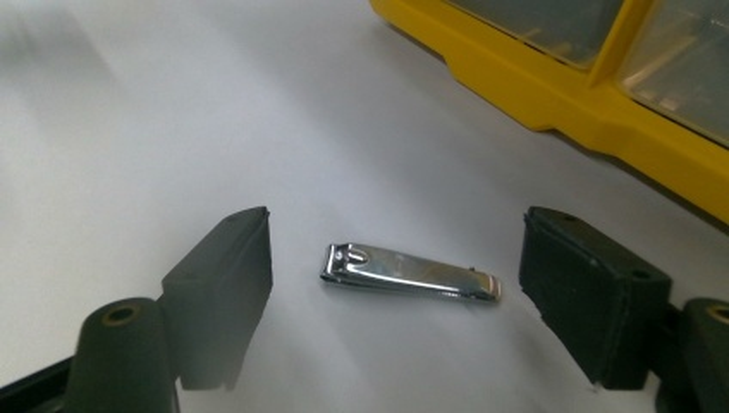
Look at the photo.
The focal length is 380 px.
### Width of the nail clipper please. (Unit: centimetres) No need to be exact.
1 cm

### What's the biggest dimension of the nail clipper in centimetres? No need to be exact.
6 cm

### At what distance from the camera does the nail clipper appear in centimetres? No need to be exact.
12 cm

